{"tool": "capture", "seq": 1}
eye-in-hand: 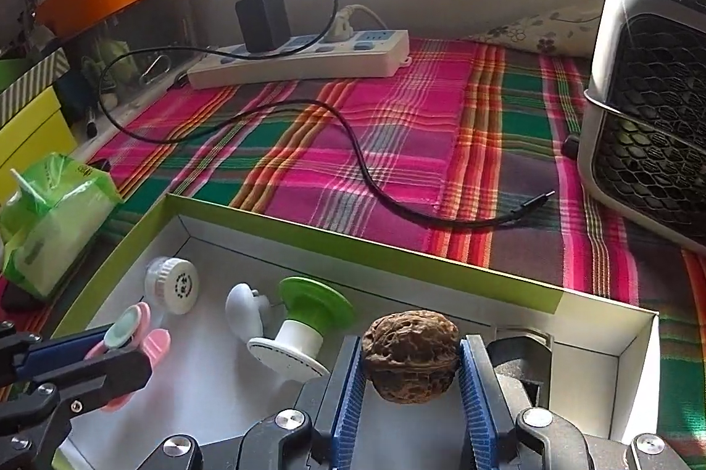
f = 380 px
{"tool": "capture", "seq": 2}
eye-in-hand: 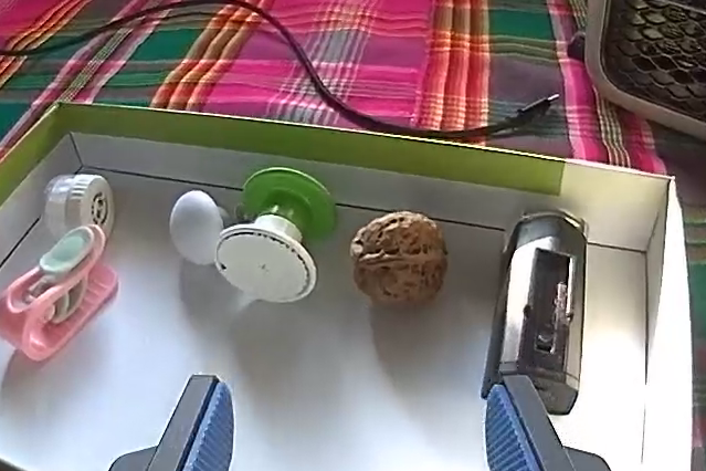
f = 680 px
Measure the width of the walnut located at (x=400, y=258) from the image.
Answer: The breadth of the walnut located at (x=400, y=258) is about 30 mm.
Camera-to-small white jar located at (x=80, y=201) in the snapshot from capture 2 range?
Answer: The small white jar located at (x=80, y=201) in the snapshot from capture 2 is at a depth of 229 mm.
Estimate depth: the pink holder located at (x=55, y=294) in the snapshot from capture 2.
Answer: The camera sees the pink holder located at (x=55, y=294) in the snapshot from capture 2 at a depth of 205 mm.
